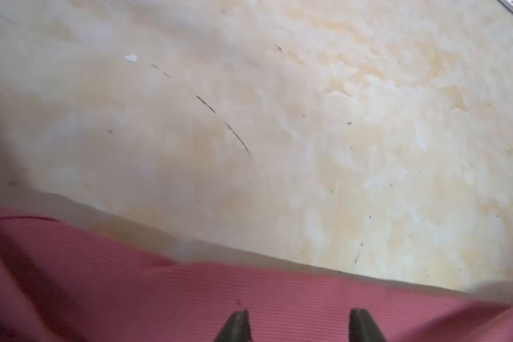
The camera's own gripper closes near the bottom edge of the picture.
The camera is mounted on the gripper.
Where does the pink cloth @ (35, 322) sit, left or right, with respect to the gripper?
Answer:
left
